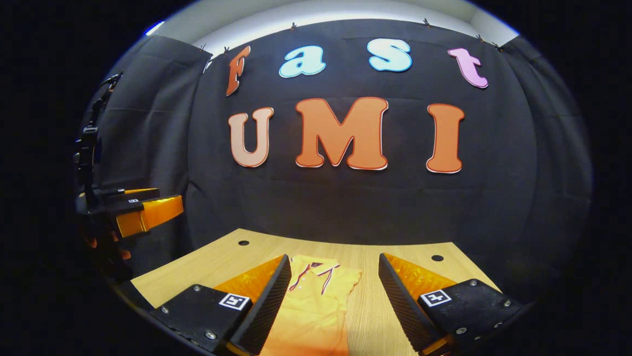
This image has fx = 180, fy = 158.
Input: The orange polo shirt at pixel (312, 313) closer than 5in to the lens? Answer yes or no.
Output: No
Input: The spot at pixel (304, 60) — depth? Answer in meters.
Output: The spot at pixel (304, 60) sits about 0.621m away.
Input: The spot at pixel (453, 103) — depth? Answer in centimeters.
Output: 46.9cm.
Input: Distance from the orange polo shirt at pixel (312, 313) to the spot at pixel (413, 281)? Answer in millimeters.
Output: Close to 303mm.
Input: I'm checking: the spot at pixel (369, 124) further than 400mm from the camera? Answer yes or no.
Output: Yes
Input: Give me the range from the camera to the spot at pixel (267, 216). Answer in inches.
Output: Around 32.2in.
